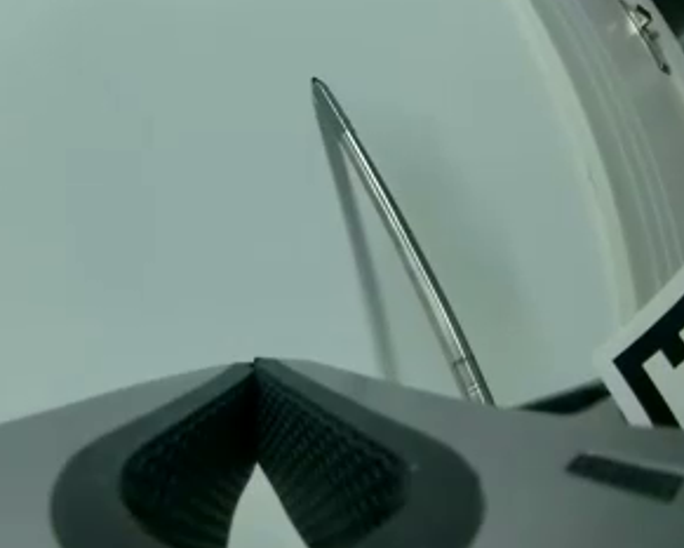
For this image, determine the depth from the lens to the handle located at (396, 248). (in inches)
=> 15.9 inches
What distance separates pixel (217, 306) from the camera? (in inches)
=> 12.9 inches
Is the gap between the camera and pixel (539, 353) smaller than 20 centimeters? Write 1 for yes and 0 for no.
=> 0
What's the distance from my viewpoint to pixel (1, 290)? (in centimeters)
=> 25.3 centimeters
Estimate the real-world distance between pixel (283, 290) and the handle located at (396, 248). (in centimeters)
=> 13.6 centimeters
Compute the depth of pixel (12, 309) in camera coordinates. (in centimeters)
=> 25.7 centimeters
